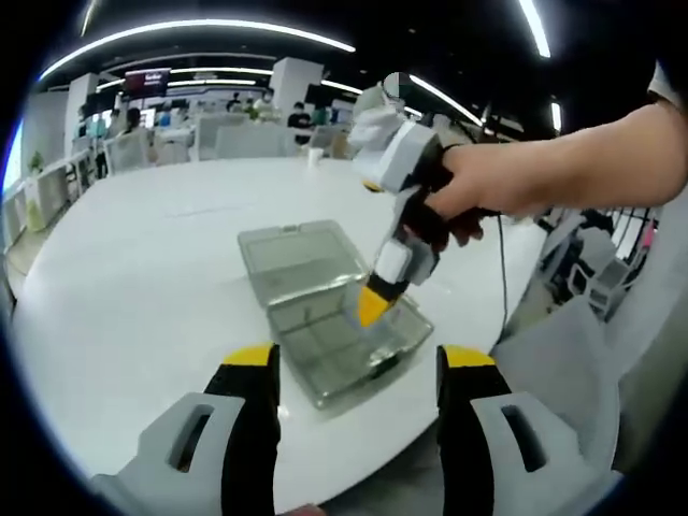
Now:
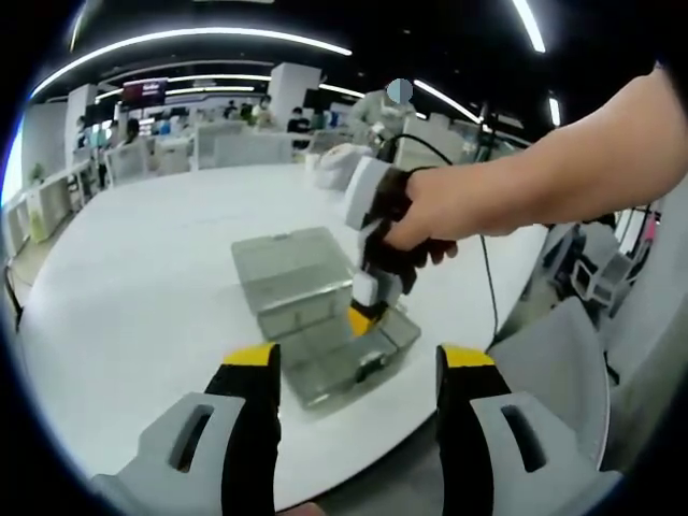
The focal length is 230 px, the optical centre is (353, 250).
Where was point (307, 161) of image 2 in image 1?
[310, 155]
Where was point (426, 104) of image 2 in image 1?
[428, 105]
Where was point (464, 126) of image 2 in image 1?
[466, 127]
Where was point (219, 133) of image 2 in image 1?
[221, 125]
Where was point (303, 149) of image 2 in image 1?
[304, 145]
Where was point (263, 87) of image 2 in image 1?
[265, 81]
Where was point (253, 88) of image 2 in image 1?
[254, 82]
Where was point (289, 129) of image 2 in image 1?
[290, 124]
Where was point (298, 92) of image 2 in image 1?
[300, 88]
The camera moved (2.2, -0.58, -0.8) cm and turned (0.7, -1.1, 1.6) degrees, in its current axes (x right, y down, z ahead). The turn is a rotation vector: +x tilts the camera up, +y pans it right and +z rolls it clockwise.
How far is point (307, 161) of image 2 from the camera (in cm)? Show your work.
Same point in image 1: (310, 155)
Lens distortion: small
Without the rotation = (310, 155) rotated by (-0.7, 1.1, -1.6) degrees = (312, 160)
Shift in x = 312 − 307 = 5 px, too small to triangulate
Depth ≈ 102.1 cm
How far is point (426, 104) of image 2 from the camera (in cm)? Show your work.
Same point in image 1: (428, 105)
Lens distortion: too large to triangulate
Depth ≈ 430.9 cm
